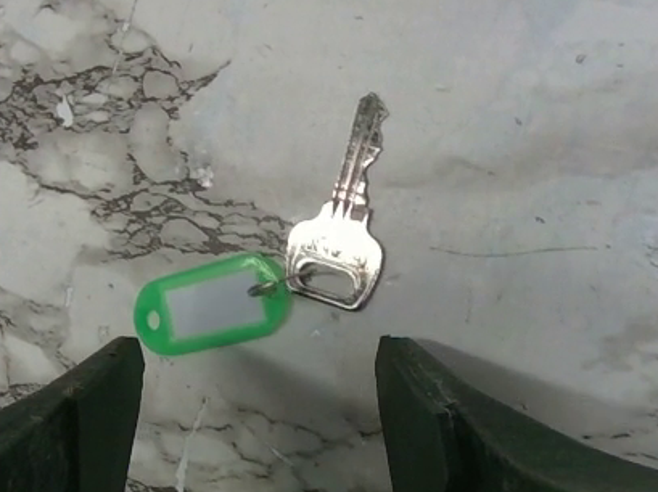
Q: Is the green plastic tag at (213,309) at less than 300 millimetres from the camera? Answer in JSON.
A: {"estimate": true}
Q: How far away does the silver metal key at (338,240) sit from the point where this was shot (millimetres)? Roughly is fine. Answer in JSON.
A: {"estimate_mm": 160}
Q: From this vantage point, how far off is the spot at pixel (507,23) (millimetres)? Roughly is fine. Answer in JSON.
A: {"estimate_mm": 148}
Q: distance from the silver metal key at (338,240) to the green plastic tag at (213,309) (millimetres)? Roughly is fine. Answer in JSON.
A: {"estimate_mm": 40}
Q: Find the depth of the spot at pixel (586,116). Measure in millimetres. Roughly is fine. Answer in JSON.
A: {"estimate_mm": 142}
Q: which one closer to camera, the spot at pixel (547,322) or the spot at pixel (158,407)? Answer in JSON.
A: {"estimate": "spot at pixel (547,322)"}
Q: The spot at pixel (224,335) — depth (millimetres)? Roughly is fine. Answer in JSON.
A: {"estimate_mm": 170}
